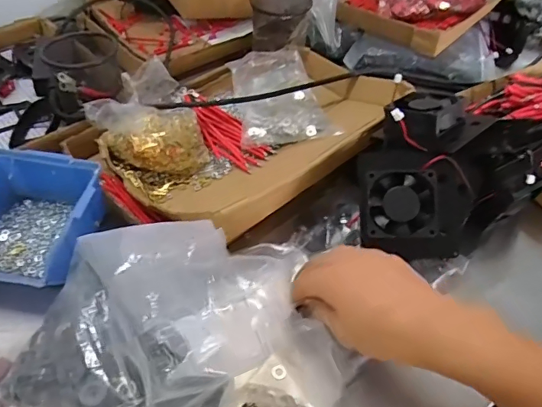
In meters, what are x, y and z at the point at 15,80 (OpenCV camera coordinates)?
(-0.364, -0.175, 0.650)

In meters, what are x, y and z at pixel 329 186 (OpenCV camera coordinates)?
(0.064, -0.019, 0.513)

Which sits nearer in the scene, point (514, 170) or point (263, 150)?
point (514, 170)

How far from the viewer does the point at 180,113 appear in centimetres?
53.9

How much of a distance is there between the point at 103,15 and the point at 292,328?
61.7 centimetres

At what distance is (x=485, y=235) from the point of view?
1.617ft

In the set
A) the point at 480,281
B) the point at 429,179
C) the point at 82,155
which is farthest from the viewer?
the point at 82,155

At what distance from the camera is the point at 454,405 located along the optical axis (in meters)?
0.399

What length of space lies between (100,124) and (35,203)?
11.2cm

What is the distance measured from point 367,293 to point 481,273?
19.5cm

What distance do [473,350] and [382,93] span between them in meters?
0.372

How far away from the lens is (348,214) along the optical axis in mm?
489

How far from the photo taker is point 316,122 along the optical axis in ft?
1.874

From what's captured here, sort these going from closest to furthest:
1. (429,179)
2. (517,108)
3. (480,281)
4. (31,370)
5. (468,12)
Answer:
(31,370)
(429,179)
(480,281)
(517,108)
(468,12)

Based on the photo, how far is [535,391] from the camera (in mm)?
291

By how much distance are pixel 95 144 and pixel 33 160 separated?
0.075 meters

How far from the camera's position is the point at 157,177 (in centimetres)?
51.8

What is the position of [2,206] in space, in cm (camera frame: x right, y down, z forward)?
(-28.1, 0.4, 47.8)

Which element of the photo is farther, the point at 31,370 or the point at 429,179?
the point at 429,179

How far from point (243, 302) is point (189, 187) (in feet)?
0.665

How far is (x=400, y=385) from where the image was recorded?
1.320ft

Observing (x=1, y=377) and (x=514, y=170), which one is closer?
(x=1, y=377)

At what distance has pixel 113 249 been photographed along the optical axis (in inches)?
13.09
